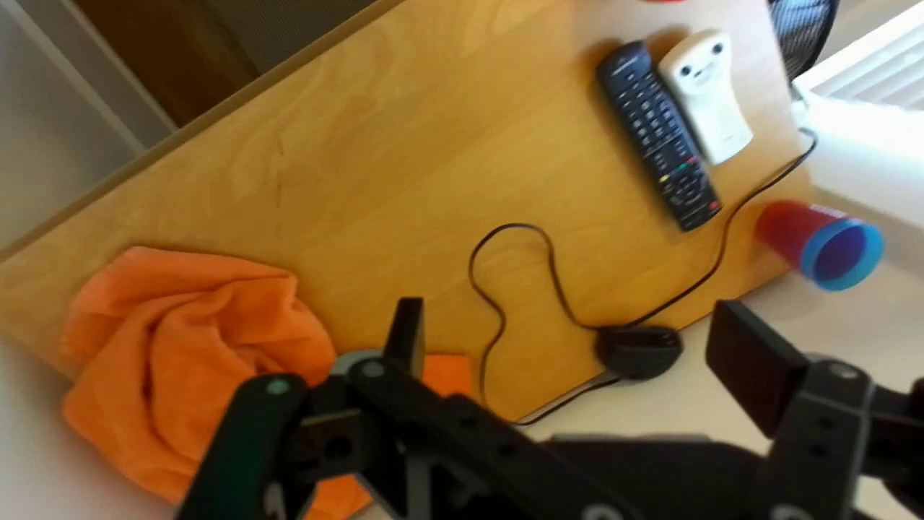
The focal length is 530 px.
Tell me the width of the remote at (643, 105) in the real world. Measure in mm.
49 millimetres
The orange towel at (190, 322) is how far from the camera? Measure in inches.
19.6 inches
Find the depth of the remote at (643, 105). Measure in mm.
499 millimetres
